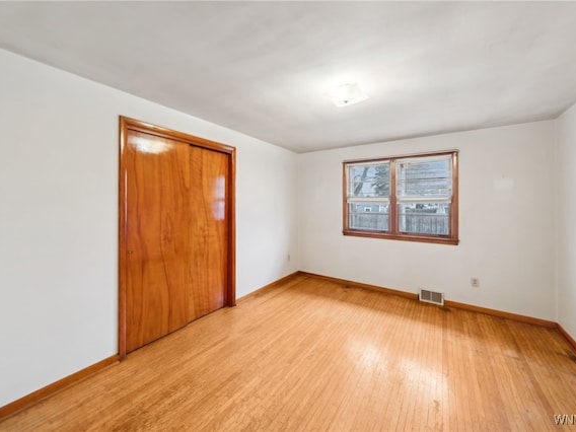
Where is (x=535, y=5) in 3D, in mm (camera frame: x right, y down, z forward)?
(1209, -1025, 1170)

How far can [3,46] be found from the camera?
1544mm

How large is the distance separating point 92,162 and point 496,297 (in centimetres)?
460

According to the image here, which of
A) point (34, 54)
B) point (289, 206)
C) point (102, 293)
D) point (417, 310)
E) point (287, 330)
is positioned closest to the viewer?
point (34, 54)

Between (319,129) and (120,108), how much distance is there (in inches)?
85.8

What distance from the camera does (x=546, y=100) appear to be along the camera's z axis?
2263mm

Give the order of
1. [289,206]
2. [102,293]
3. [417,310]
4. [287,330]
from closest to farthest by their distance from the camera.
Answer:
[102,293], [287,330], [417,310], [289,206]

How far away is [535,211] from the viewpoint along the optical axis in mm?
2844

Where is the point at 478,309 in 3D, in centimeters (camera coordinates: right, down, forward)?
(248, 122, 314)

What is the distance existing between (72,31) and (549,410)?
3839 mm

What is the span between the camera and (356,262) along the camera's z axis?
13.5 feet

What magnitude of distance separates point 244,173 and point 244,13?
7.66ft

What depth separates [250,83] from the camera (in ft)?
6.52

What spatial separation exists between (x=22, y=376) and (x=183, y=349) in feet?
3.49

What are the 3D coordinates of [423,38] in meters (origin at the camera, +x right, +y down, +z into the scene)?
(0.79, -1.04, 1.41)

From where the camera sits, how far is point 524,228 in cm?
290

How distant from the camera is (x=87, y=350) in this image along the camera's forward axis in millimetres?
1984

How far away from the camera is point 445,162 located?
3.39 meters

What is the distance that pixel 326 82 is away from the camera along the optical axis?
1.95 metres

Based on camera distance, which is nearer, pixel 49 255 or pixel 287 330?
pixel 49 255

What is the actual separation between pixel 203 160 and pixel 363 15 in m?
2.25

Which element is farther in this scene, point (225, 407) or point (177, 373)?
point (177, 373)

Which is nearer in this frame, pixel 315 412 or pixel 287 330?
pixel 315 412
